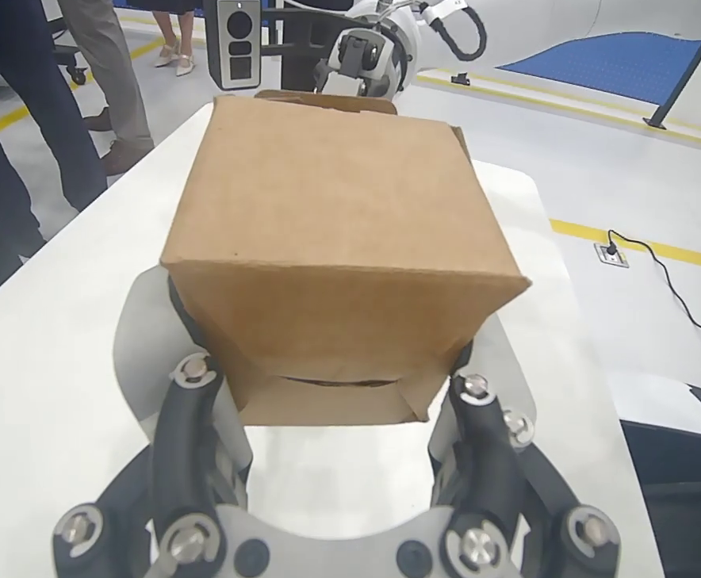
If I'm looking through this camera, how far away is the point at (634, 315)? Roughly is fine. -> 138cm
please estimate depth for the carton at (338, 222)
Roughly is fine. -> 8cm
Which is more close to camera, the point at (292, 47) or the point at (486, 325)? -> the point at (486, 325)
